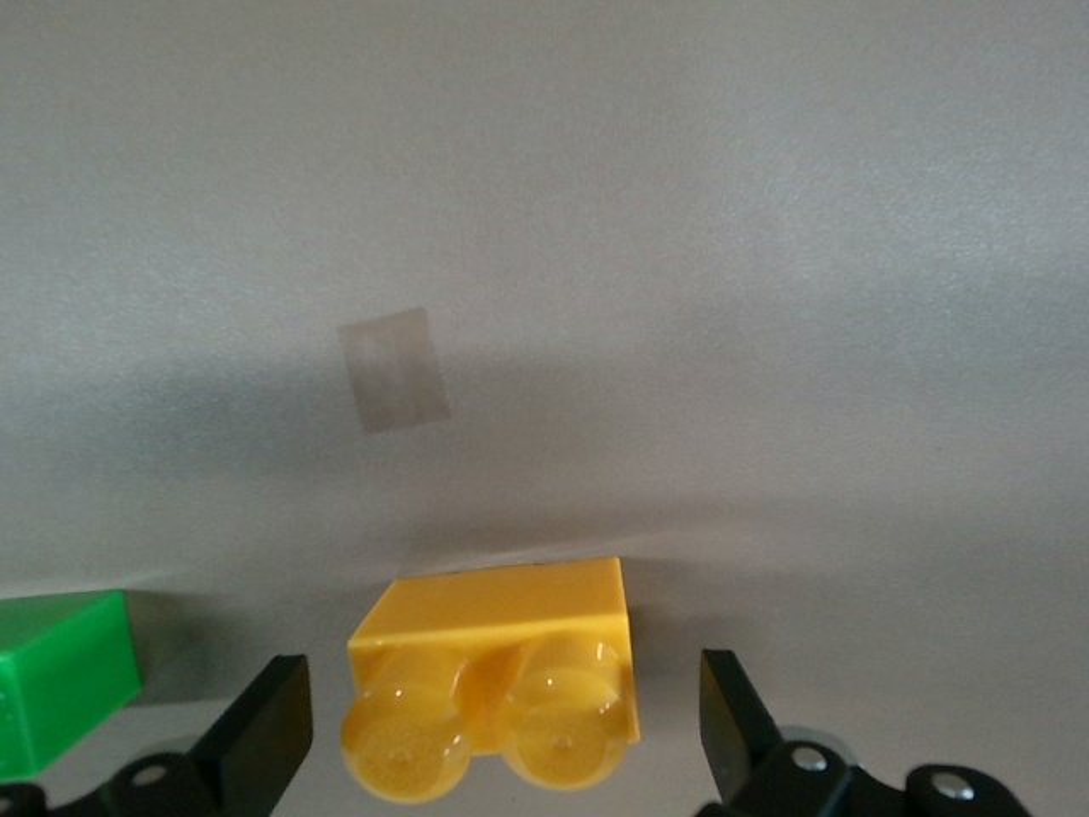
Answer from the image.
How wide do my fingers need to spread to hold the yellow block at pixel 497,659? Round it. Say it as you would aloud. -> six centimetres
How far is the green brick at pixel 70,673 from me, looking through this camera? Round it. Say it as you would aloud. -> sixteen centimetres
